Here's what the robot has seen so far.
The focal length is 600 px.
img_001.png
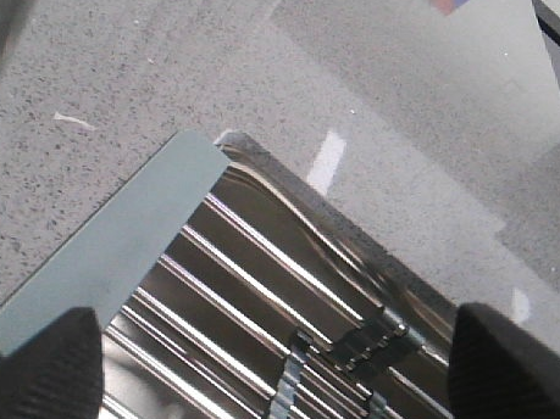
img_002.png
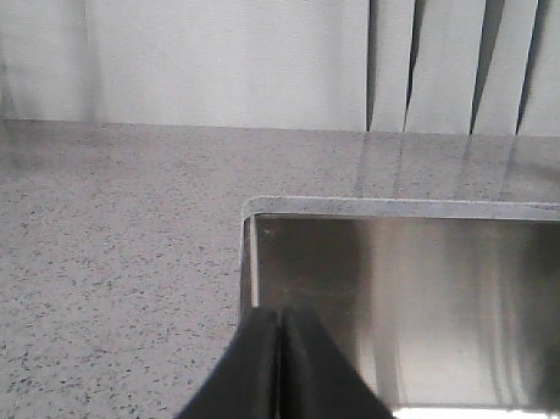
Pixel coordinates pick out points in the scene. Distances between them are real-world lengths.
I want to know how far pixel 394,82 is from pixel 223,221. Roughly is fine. ~28 centimeters.
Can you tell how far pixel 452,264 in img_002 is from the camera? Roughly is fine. ~50 centimeters.
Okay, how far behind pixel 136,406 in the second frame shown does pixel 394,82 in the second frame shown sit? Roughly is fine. ~35 centimeters.
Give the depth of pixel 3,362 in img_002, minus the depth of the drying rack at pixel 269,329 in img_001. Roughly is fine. -12 centimeters.
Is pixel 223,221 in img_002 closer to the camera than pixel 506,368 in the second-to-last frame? No.
